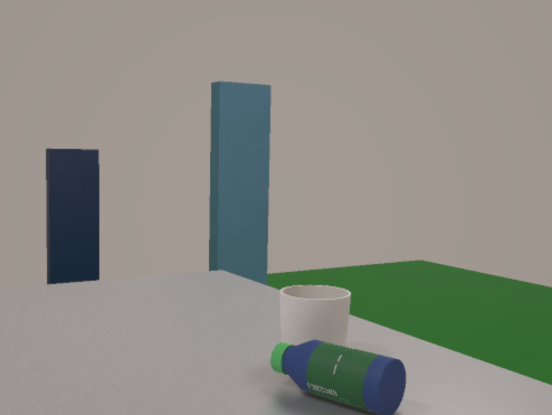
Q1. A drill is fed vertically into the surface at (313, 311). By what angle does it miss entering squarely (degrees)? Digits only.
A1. 87

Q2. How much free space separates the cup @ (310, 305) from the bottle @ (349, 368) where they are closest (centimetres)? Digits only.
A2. 3

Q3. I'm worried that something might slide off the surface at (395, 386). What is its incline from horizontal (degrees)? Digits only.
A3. 90

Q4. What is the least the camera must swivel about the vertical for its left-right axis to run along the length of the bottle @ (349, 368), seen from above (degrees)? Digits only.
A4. 39

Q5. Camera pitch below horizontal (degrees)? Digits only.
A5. 5

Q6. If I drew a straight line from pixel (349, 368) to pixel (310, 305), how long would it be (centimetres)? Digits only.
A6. 12

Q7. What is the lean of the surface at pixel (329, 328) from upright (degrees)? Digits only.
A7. 4

